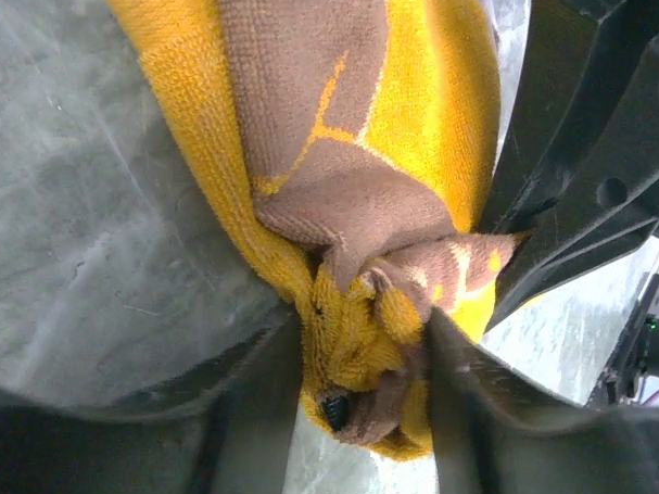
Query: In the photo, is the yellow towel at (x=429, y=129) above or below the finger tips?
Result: above
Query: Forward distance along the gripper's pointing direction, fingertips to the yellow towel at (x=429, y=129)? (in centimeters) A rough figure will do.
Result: 6 cm
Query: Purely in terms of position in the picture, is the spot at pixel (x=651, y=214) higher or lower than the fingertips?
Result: higher
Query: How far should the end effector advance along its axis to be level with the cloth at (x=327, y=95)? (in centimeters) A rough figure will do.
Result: 4 cm
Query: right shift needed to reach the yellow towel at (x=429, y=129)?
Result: yes
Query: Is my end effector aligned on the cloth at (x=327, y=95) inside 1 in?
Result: no
